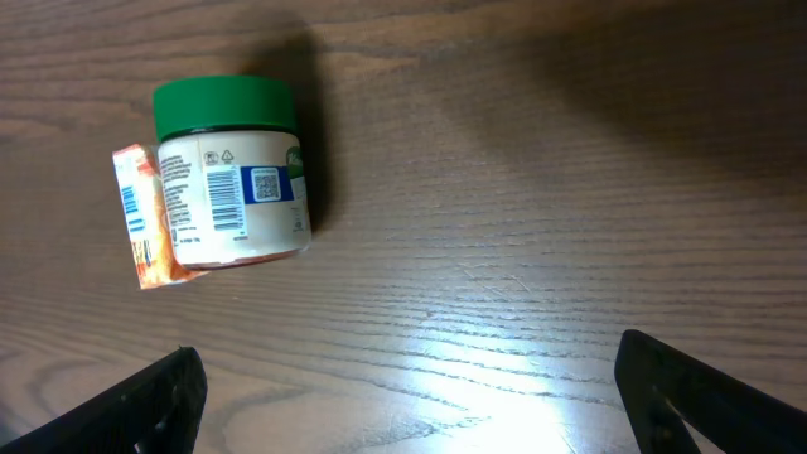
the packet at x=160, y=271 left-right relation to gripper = Left
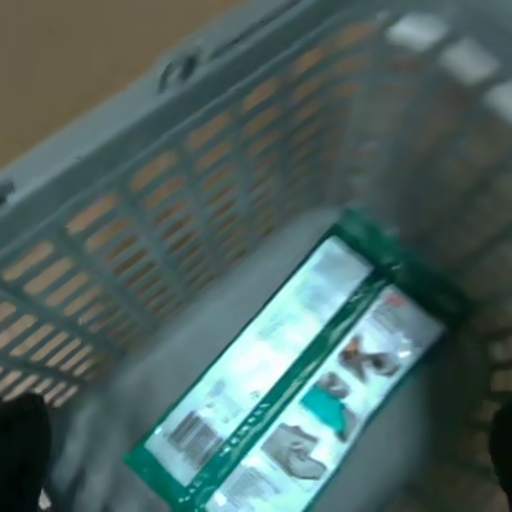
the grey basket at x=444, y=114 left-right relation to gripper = Right
